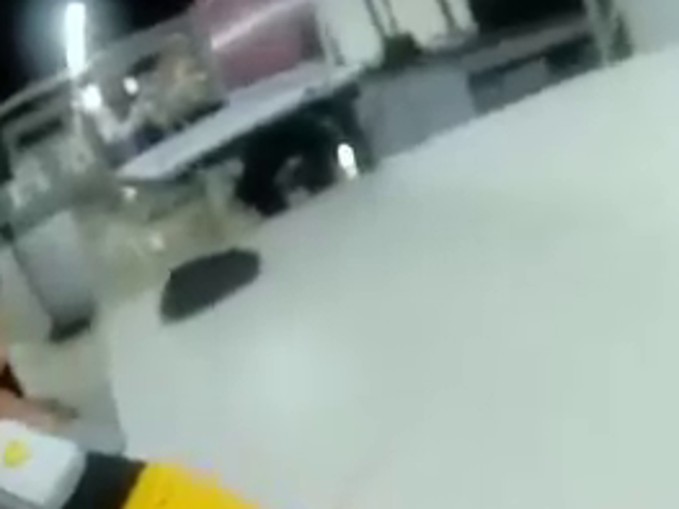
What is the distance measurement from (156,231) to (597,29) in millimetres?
3300

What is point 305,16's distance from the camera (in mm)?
596

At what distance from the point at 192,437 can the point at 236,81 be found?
67.3cm

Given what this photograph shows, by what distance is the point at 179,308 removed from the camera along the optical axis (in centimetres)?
49.5

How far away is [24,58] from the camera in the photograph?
3.681 m

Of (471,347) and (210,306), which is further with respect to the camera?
(210,306)

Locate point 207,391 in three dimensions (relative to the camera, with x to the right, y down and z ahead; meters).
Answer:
(-0.082, 0.085, 0.330)

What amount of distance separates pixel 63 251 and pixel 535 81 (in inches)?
112.69

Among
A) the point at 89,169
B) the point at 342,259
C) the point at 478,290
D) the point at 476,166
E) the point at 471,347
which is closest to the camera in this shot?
the point at 471,347

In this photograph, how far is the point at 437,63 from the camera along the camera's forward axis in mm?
2269

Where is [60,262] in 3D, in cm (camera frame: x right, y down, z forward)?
(-175.0, 0.8, 315.2)

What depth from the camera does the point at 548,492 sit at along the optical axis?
0.172m

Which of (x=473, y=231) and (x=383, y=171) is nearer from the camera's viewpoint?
(x=473, y=231)

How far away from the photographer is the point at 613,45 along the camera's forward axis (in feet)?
7.906

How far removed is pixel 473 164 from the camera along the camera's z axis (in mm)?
583

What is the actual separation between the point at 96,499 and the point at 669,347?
0.234 m

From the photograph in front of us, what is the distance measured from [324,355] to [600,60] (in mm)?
2742

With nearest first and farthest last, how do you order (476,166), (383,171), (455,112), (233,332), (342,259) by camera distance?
(233,332) < (342,259) < (476,166) < (383,171) < (455,112)

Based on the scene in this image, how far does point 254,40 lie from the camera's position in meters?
0.731

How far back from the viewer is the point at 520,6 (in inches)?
109.90

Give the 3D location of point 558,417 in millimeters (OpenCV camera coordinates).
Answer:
(91, 63, 204)

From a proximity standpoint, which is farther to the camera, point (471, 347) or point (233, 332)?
point (233, 332)

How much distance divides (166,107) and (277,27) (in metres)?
4.115
